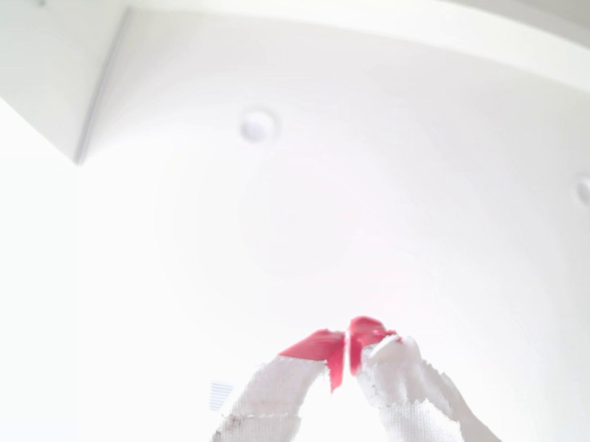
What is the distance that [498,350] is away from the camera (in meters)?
0.702

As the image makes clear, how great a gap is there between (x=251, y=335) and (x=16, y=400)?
43.4 cm

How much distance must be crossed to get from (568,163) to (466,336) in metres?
0.357

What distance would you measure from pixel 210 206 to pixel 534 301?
1.713ft

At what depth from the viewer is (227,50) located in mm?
773

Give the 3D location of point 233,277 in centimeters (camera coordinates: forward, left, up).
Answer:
(71.1, 8.7, -8.0)

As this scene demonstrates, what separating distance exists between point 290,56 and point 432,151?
0.270m

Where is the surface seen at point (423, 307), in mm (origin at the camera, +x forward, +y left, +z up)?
(710, -186, -126)

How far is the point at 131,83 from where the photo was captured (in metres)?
0.757

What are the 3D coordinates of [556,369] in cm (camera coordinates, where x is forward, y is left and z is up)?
(69.7, -42.8, -24.4)

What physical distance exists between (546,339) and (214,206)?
563 mm

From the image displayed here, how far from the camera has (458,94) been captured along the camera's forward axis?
0.772 metres

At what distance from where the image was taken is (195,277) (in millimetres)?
709

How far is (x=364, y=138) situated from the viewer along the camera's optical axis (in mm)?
752

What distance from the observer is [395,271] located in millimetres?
718

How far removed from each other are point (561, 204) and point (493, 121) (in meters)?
0.184

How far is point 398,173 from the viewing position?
0.743m

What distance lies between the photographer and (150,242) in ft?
2.350
